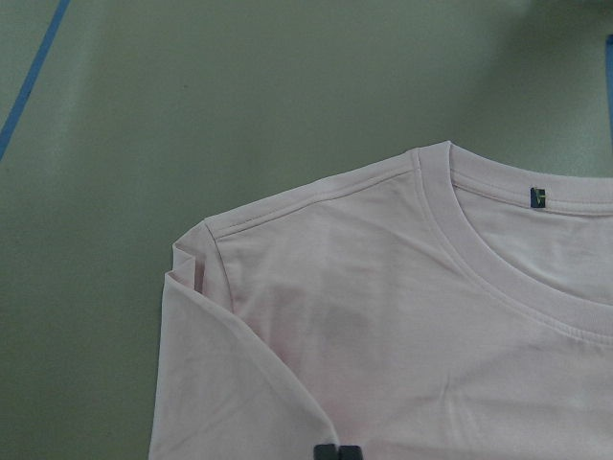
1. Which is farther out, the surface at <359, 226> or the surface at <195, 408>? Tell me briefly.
Probably the surface at <359, 226>.
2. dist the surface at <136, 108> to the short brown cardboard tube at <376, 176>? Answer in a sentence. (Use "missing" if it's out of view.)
missing
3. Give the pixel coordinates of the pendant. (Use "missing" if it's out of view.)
missing
